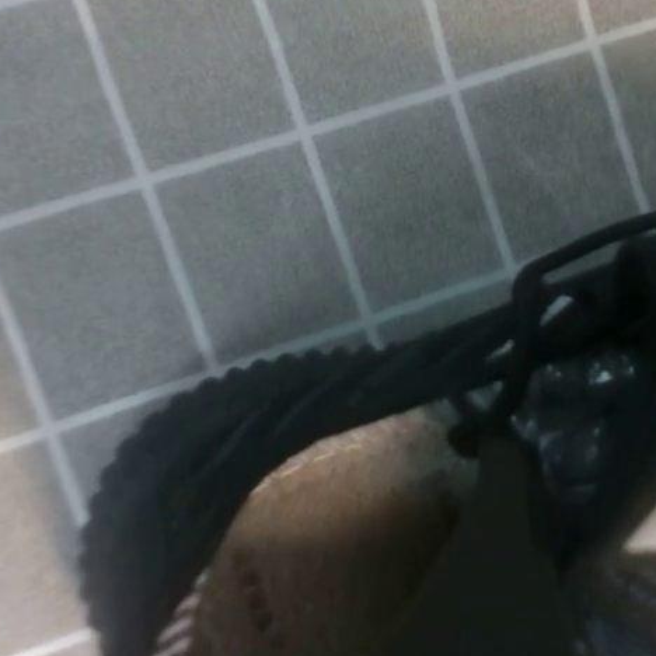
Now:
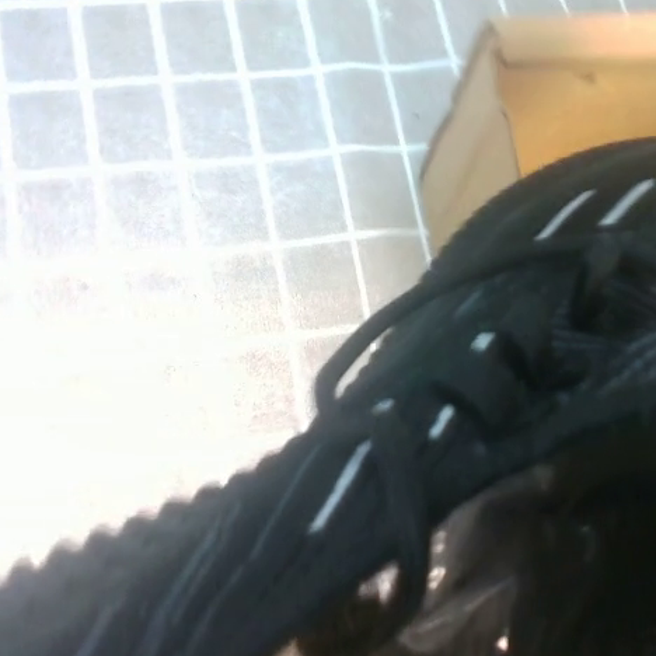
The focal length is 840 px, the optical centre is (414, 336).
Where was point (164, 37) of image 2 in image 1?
out of view
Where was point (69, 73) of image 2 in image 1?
out of view
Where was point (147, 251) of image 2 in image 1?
out of view
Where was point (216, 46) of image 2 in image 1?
out of view
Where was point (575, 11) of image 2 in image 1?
out of view
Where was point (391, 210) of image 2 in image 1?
out of view
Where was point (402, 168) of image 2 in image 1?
out of view
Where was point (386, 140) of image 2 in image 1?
out of view
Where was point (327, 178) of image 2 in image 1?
out of view
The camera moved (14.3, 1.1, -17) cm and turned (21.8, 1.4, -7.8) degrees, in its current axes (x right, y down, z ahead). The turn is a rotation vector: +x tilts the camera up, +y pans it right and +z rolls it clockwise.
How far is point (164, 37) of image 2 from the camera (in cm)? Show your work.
Same point in image 1: out of view, so can't triangulate
Estimated depth ≈ 44.3 cm
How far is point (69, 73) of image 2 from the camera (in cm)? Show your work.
Same point in image 1: out of view, so can't triangulate
Estimated depth ≈ 42.5 cm
